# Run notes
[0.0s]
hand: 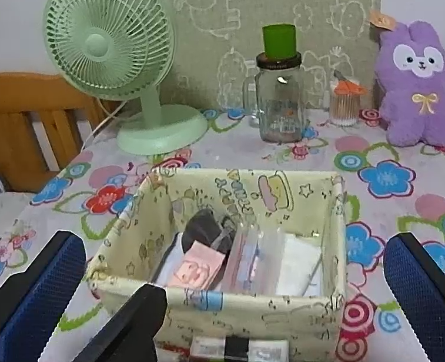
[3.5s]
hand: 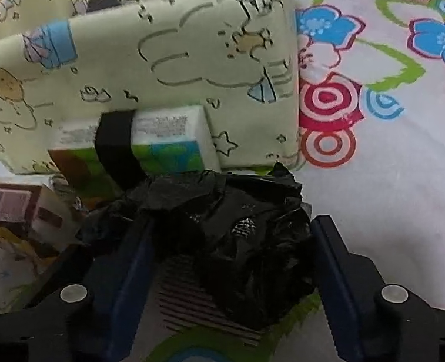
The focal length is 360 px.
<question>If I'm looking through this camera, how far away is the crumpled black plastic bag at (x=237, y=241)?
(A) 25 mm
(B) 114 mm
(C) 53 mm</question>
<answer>B</answer>
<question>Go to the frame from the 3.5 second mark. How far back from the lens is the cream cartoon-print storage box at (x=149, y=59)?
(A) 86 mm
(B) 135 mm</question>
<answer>B</answer>
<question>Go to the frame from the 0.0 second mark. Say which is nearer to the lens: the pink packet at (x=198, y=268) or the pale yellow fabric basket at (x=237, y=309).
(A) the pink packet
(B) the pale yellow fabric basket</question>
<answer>B</answer>
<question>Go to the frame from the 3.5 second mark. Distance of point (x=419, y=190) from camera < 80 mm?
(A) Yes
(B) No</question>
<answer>B</answer>
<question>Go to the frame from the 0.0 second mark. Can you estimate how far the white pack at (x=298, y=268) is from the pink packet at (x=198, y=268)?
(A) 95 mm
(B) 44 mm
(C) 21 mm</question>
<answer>A</answer>
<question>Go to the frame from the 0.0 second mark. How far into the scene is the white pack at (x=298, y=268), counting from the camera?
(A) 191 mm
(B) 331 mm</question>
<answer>B</answer>
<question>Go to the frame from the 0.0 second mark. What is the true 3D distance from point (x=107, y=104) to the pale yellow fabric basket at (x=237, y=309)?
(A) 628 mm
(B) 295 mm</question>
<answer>A</answer>
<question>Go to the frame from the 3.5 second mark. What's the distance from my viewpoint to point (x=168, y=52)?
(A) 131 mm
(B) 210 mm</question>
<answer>A</answer>
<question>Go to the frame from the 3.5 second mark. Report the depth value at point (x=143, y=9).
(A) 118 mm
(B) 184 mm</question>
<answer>A</answer>
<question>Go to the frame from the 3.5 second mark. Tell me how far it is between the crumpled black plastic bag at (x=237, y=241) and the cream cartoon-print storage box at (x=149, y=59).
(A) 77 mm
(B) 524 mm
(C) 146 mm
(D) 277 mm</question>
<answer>A</answer>
